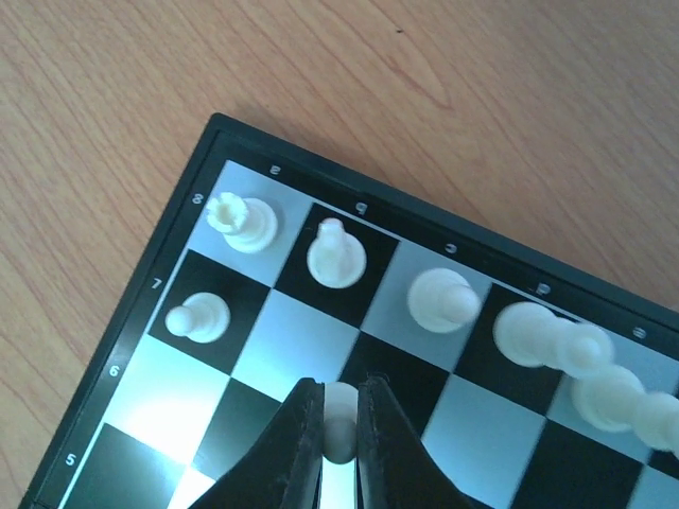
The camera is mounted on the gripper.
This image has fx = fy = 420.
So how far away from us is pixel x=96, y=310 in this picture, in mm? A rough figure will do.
155
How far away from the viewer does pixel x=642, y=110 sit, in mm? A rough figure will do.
150
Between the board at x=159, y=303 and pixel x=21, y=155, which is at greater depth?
pixel x=21, y=155
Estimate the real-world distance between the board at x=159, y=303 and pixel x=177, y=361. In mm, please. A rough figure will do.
20
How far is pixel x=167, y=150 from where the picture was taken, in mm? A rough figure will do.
160
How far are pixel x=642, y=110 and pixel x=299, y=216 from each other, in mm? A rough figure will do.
131
